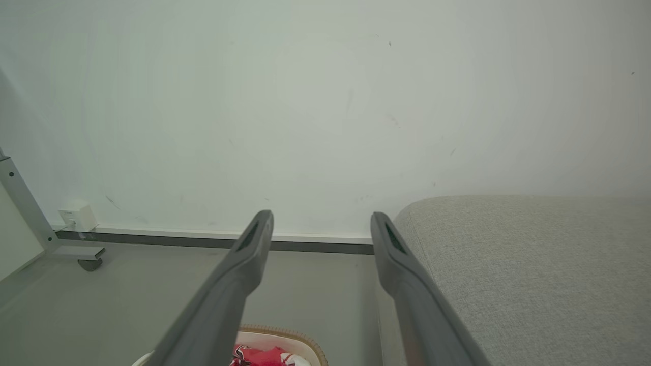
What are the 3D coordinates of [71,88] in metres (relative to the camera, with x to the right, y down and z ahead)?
(-0.707, -0.321, 0.648)

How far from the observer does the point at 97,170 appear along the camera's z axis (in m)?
0.769

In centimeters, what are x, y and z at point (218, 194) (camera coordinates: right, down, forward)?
(-33.5, -2.6, 77.3)

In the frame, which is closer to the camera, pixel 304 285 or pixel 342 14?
pixel 342 14

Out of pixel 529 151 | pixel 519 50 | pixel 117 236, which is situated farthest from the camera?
pixel 117 236

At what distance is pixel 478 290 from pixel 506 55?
0.542 m

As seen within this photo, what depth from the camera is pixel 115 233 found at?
0.872 m

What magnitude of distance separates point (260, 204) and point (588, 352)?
0.731 metres

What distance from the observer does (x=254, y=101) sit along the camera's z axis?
0.626 metres

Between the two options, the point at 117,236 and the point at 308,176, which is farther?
the point at 117,236

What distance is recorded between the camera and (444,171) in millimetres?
666

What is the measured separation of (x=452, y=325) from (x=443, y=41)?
0.640 metres

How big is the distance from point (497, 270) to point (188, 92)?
0.747 metres

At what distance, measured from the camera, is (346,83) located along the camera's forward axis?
58.5cm

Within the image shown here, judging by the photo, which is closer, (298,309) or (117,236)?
(298,309)

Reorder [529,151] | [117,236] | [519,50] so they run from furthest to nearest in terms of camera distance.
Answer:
[117,236], [529,151], [519,50]

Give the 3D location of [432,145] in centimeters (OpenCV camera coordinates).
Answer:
(27.5, -14.9, 63.6)

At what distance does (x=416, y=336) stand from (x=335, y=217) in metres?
0.711

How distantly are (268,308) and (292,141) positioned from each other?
452mm

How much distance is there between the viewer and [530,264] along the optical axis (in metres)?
0.275

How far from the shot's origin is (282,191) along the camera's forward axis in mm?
747

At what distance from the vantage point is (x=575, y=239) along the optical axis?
0.294 m

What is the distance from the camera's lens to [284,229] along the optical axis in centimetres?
81.4
